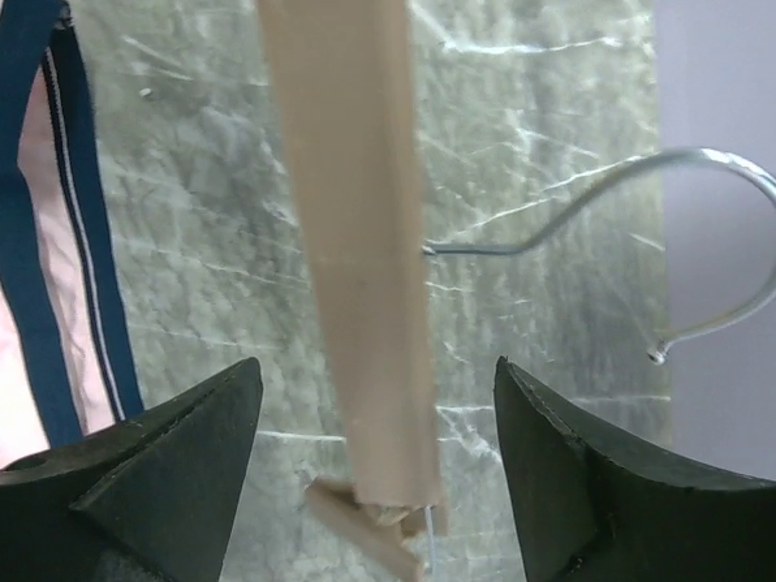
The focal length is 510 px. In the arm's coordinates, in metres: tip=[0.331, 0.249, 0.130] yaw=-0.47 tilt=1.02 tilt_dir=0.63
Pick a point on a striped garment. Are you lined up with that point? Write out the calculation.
Striped garment: at (51, 378)
Going straight down, the gripper lands at: (234, 345)
Offset right in the image ≈ -0.076 m
Offset up in the image ≈ -0.008 m
Image right, in the arm's axes = (cos(yaw), sin(yaw)) = (cos(-0.47), sin(-0.47)) = (0.892, -0.453)
Image up, in the arm's axes = (-sin(yaw), cos(yaw)) = (0.453, 0.892)
Move = offset right * image right + offset up * image up = -0.076 * (0.892, -0.453) + (-0.008) * (0.453, 0.892) = (-0.071, 0.027) m
New position = tip + move = (0.331, 0.249) + (-0.071, 0.027) = (0.260, 0.276) m
Distance to move = sqrt((-0.071)^2 + 0.027^2) = 0.076 m
Lined up (within 0.02 m)? 0.076 >= 0.02, so no
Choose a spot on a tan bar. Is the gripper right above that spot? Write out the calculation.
Tan bar: at (337, 52)
Going straight down, the gripper lands at: (234, 345)
Offset right in the image ≈ -0.032 m, after correcting for the viewing angle (in raw pixels, the point is right of the landing spot)
Offset up in the image ≈ 0.071 m
Image right, in the arm's axes = (cos(yaw), sin(yaw)) = (cos(-0.47), sin(-0.47)) = (0.892, -0.453)
Image up, in the arm's axes = (-sin(yaw), cos(yaw)) = (0.453, 0.892)
Move = offset right * image right + offset up * image up = -0.032 * (0.892, -0.453) + 0.071 * (0.453, 0.892) = (0.004, 0.078) m
New position = tip + move = (0.331, 0.249) + (0.004, 0.078) = (0.335, 0.327) m
Distance to move = sqrt(0.004^2 + 0.078^2) = 0.078 m
Lined up (within 0.02 m)? 0.078 >= 0.02, so no
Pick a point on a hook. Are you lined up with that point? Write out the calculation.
Hook: at (708, 156)
Going straight down, the gripper lands at: (234, 345)
Offset right in the image ≈ 0.415 m
Offset up in the image ≈ 0.151 m
Image right, in the arm's axes = (cos(yaw), sin(yaw)) = (cos(-0.47), sin(-0.47)) = (0.892, -0.453)
Image up, in the arm's axes = (-sin(yaw), cos(yaw)) = (0.453, 0.892)
Move = offset right * image right + offset up * image up = 0.415 * (0.892, -0.453) + 0.151 * (0.453, 0.892) = (0.439, -0.053) m
New position = tip + move = (0.331, 0.249) + (0.439, -0.053) = (0.770, 0.196) m
Distance to move = sqrt(0.439^2 + (-0.053)^2) = 0.442 m
Lined up (within 0.02 m)? 0.442 >= 0.02, so no
